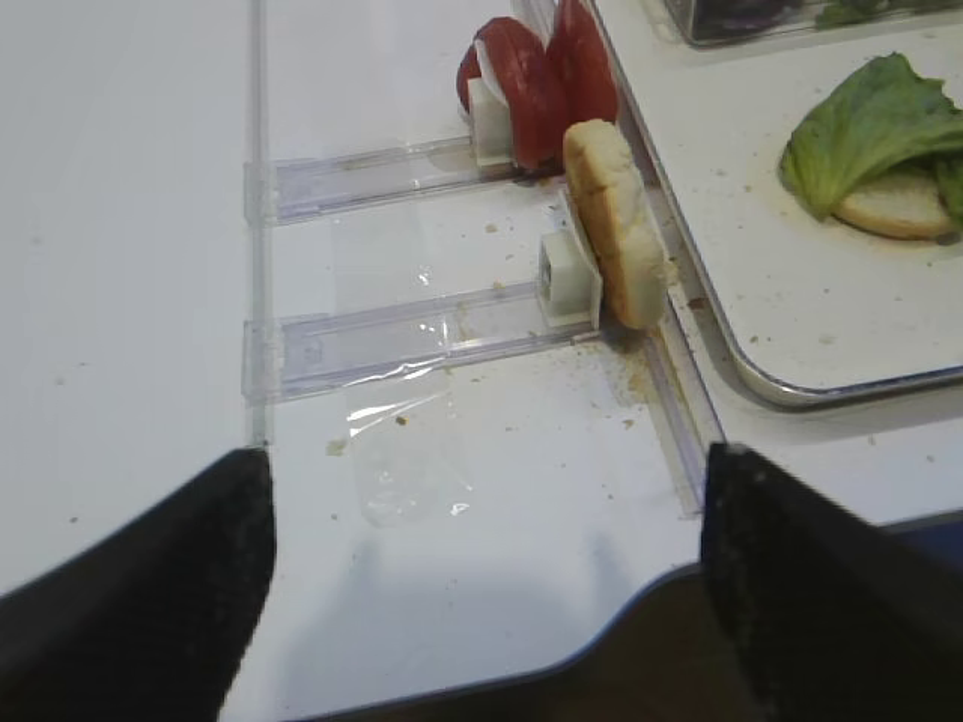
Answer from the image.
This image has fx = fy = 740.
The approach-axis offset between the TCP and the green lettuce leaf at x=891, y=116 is 0.250 metres.
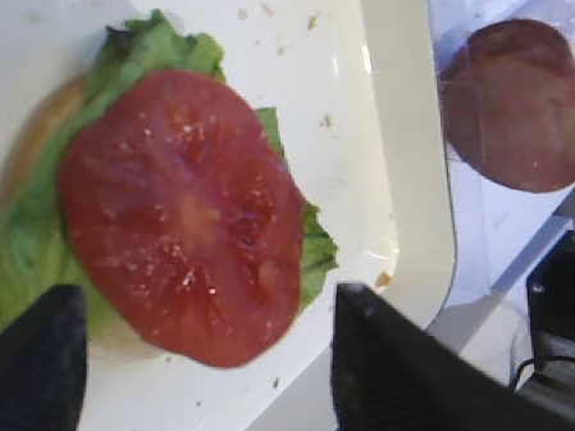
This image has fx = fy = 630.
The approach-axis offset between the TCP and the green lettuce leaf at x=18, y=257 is 0.033 metres.
